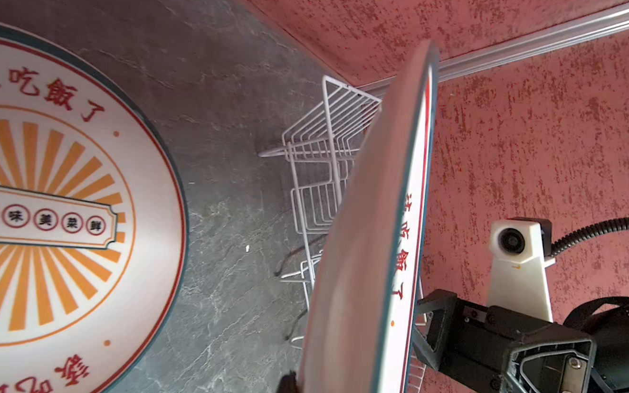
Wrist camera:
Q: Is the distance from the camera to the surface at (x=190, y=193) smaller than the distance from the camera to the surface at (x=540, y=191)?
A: Yes.
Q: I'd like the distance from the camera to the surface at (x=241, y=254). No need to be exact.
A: 35 cm.
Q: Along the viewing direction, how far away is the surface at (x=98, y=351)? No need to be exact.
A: 20 cm.
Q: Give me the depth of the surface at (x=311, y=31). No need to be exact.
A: 54 cm.
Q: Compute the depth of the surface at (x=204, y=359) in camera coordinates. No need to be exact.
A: 29 cm.
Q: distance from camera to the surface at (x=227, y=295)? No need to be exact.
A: 33 cm.
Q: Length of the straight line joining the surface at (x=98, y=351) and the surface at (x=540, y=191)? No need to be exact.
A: 77 cm.
